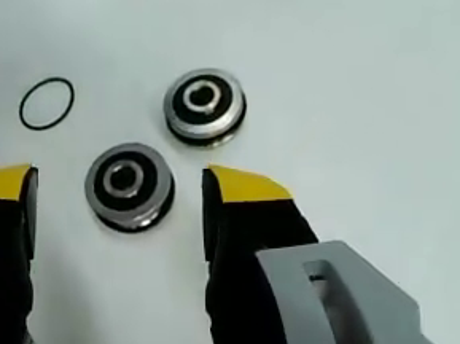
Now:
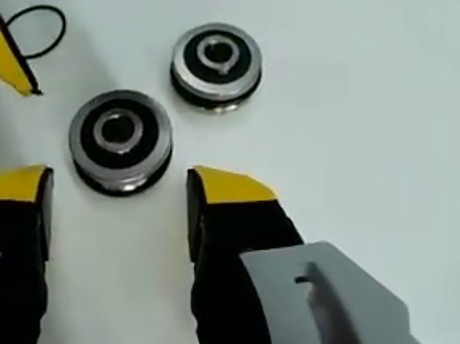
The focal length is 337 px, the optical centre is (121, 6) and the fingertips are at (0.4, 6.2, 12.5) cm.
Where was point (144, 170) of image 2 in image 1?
[151, 207]
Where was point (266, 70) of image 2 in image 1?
[250, 100]
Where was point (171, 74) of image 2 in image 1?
[165, 121]
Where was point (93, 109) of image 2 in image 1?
[101, 163]
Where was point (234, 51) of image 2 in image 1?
[216, 93]
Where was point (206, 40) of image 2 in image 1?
[190, 88]
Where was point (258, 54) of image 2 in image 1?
[239, 90]
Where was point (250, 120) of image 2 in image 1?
[247, 143]
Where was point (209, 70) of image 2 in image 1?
[196, 114]
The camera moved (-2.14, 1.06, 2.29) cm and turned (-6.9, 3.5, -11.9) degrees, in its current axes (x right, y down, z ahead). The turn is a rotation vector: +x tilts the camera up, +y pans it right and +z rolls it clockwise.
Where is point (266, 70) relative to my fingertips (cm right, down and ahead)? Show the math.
Match in image 1: (250, 100)
Lens distortion: significant, but it mostly cancels in the depth
With the camera's turn undone = (250, 100) rotated by (6.9, -3.5, 11.9) degrees = (207, 77)
Parallax in x = 207 - 266 = -59 px
Pixels from centre = 207 - 121 = 86 px
Depth = (focal length * move right - pixels from centre * move ahead) / parallax = (337 * (-2.14) - 86 * 2.29) / (-59) = (-721.18 - 196.94) / (-59) = -918.12 / (-59) = 15.6 cm
Right of the camera: about 7.3 cm
Down from the camera: about 3.2 cm
Offset = (right, down, depth) - fingertips = (7.3, 3.2, 15.6) - (0.4, 6.2, 12.5) = (6.9, -3.0, 3.1) cm
Would the fingertips close on that exact spot? no
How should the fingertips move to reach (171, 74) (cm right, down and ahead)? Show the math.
Match in image 1: (165, 121)
Lens distortion: small
With the camera's turn undone = (165, 121) rotated by (6.9, -3.5, 11.9) degrees = (124, 81)
Parallax in x = 124 - 171 = -47 px
Pixels from centre = 124 - 121 = 3 px
Depth = (focal length * move right - pixels from centre * move ahead) / parallax = (337 * (-2.14) - 3 * 2.29) / (-47) = (-721.18 - 6.87) / (-47) = -728.05 / (-47) = 15.5 cm
Right of the camera = (x - centre x) * depth / focal length = (171 - 121) * 15.5 / 337 = 2.3 cm
Down from the camera = (y - centre y) * depth / focal length = (74 - 6) * 15.5 / 337 = 3.1 cm
Offset = (right, down, depth) - fingertips = (2.3, 3.1, 15.5) - (0.4, 6.2, 12.5) = (1.9, -3.1, 3.0) cm
Would the fingertips close on that exact spot? no
